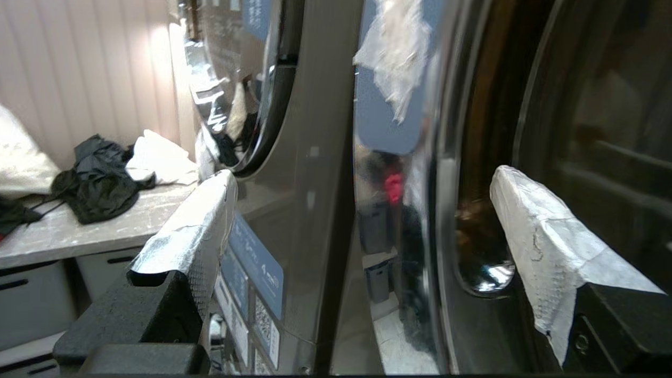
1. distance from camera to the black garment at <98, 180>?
The black garment at <98, 180> sits about 1176 mm away.
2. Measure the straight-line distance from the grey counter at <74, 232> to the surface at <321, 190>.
Roughly 978 mm.
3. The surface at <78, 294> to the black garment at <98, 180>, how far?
Just about 373 mm.
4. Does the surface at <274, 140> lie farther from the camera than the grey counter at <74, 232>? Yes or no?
No
